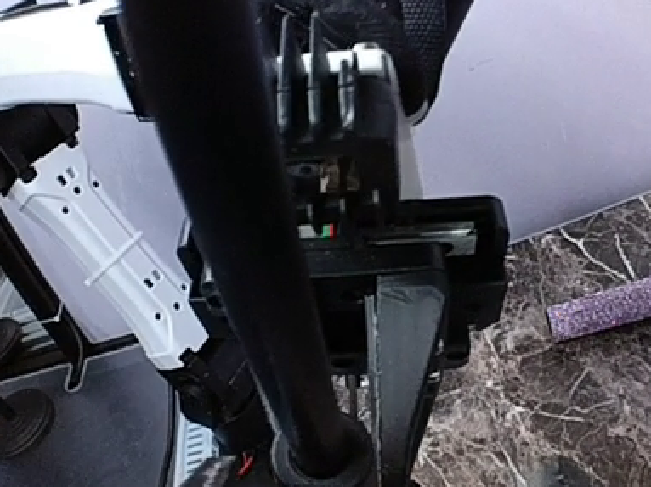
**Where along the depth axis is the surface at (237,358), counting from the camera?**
47.2 centimeters.

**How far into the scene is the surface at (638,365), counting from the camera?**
48.2 centimeters.

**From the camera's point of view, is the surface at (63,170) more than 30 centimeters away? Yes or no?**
Yes.

